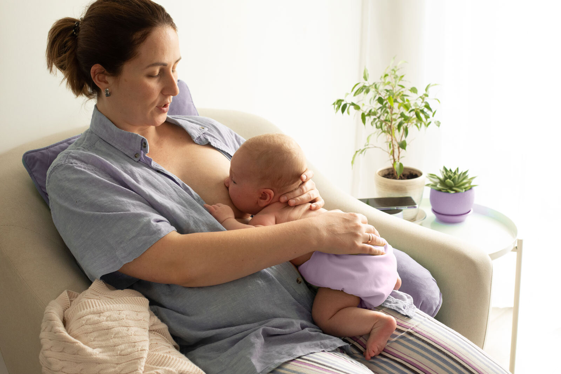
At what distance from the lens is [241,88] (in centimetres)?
236

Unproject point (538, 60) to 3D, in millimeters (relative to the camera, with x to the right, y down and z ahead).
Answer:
(1224, -600, 2297)

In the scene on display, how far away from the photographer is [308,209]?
1391 mm

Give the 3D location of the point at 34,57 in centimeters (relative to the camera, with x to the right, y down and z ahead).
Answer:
(-80, -42, 157)

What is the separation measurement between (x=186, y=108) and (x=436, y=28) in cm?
155

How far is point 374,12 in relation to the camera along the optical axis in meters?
2.80

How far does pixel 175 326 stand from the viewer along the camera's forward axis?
1202mm

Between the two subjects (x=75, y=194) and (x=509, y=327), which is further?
(x=509, y=327)

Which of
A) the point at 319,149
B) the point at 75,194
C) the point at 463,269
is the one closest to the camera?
the point at 75,194

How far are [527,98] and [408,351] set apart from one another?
1681 millimetres

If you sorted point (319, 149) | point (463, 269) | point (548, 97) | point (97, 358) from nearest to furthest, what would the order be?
point (97, 358)
point (463, 269)
point (548, 97)
point (319, 149)

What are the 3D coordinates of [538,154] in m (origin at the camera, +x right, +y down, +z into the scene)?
(1.28, -0.16, 2.40)

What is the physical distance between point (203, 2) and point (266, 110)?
657 mm

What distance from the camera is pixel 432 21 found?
8.50ft

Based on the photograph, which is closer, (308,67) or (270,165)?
(270,165)

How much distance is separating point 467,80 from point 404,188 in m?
0.85

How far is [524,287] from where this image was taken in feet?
8.28

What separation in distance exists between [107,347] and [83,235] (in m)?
0.29

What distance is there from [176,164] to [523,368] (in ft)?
5.97

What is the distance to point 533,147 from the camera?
2402 millimetres

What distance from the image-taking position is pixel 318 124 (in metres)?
2.83

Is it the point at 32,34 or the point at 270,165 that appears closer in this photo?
the point at 270,165

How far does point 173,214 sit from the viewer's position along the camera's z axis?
127 centimetres
